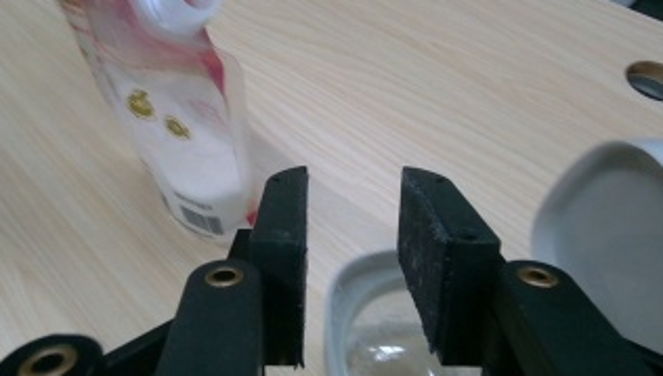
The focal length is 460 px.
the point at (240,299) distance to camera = 6.4 centimeters
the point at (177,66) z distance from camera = 17.4 centimeters
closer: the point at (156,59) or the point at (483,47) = the point at (156,59)
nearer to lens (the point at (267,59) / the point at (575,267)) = the point at (575,267)
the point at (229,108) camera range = 19.2 centimeters
